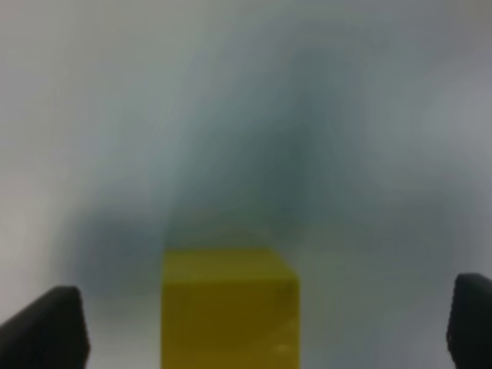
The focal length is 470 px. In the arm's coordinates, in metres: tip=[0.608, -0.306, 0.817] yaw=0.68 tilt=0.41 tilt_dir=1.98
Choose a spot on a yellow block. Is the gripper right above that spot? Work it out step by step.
Yellow block: at (231, 300)
Going straight down, the gripper lands at: (248, 288)
Gap right in the image ≈ -0.005 m
Gap up in the image ≈ -0.003 m
Image right, in the arm's axes = (cos(yaw), sin(yaw)) = (cos(0.68), sin(0.68)) = (0.778, 0.629)
Image up, in the arm's axes = (-sin(yaw), cos(yaw)) = (-0.629, 0.778)
Move = gap right · image right + gap up · image up = -0.005 · (0.778, 0.629) + (-0.003) · (-0.629, 0.778) = (-0.002, -0.005) m
New position = tip + move = (0.608, -0.306) + (-0.002, -0.005) = (0.606, -0.311) m
Distance to move = √((-0.002)² + (-0.005)²) = 0.005 m
Lined up (within 0.02 m)? 0.005 < 0.02, so yes
